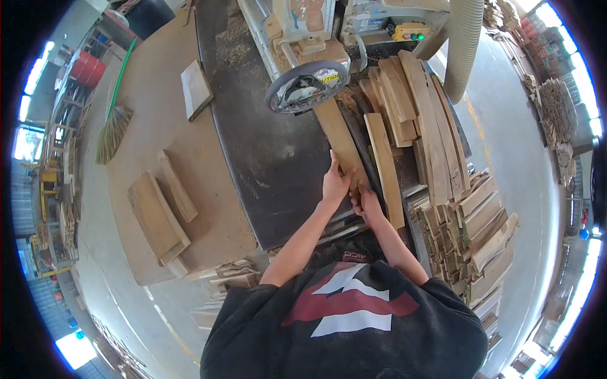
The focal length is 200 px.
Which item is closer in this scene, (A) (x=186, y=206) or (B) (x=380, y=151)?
(B) (x=380, y=151)

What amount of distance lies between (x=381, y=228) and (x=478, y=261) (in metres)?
0.67

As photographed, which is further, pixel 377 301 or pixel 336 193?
pixel 336 193

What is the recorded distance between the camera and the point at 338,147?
572mm

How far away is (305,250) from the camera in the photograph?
0.45m

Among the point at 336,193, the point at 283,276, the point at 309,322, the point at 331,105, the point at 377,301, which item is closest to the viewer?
the point at 309,322

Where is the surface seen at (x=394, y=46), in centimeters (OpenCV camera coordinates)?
(37.3, -60.2, 63.0)

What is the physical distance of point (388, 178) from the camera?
518 millimetres

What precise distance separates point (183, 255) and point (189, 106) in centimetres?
57.9

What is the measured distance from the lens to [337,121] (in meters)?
0.58

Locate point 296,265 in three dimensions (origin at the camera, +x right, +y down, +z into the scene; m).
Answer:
(-0.029, 0.193, 0.434)

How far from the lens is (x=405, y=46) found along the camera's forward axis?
61.9 centimetres

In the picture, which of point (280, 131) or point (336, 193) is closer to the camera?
point (336, 193)

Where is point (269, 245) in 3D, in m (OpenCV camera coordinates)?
(-0.128, 0.198, 0.603)

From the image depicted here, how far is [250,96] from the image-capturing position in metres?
0.60

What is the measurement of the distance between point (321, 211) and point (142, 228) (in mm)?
651

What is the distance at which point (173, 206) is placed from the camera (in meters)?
0.59

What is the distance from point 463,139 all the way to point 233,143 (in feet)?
2.89

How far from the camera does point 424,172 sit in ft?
1.84

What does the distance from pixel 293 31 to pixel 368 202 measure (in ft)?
1.61

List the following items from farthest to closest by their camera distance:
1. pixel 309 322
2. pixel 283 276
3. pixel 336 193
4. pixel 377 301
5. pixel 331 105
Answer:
1. pixel 331 105
2. pixel 336 193
3. pixel 283 276
4. pixel 377 301
5. pixel 309 322

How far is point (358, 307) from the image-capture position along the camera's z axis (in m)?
0.24

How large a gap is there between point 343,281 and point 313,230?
0.16m
